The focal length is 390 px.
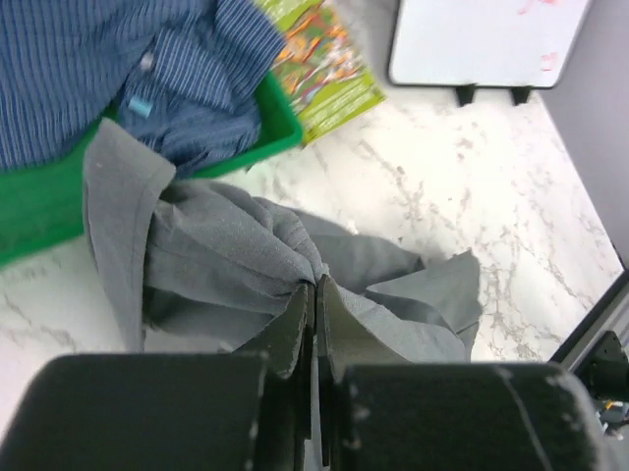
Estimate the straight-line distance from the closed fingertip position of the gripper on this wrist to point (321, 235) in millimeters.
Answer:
305

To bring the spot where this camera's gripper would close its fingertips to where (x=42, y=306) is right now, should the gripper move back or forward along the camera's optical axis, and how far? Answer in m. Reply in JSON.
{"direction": "forward", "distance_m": 0.192}

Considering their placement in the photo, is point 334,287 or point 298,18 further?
point 298,18

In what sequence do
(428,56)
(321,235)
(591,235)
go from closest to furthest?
(321,235)
(428,56)
(591,235)

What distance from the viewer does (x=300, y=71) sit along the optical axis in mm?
449

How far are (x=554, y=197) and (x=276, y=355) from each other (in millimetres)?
772

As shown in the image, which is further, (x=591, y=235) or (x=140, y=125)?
(x=591, y=235)

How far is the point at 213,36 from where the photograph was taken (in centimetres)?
39.3

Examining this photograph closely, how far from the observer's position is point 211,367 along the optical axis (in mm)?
33

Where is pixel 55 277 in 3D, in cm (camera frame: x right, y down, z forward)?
(-24.3, 3.7, 35.0)

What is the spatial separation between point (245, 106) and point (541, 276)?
0.549 metres

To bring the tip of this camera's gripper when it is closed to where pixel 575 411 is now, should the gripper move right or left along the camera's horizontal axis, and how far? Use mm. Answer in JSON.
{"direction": "right", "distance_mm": 22}

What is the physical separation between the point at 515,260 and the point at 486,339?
0.477ft

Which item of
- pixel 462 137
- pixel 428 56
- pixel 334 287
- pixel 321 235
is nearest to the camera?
pixel 334 287

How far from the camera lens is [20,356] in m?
0.329

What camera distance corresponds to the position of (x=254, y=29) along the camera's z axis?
0.389 m

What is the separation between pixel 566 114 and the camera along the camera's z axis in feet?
2.517

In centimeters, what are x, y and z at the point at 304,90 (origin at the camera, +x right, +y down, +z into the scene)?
(-1.8, -17.1, 44.8)

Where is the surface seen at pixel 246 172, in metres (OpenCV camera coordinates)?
(-0.086, -0.075, 0.447)

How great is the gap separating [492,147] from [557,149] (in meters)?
0.184

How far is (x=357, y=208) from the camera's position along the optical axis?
1.664 ft

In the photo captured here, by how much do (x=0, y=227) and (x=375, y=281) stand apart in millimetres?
382

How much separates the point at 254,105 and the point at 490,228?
1.361 ft

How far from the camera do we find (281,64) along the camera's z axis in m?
0.441

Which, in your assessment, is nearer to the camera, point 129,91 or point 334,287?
point 334,287

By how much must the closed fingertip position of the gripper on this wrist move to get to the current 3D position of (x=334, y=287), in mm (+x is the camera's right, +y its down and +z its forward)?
(7, -2, -19)

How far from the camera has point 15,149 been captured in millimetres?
340
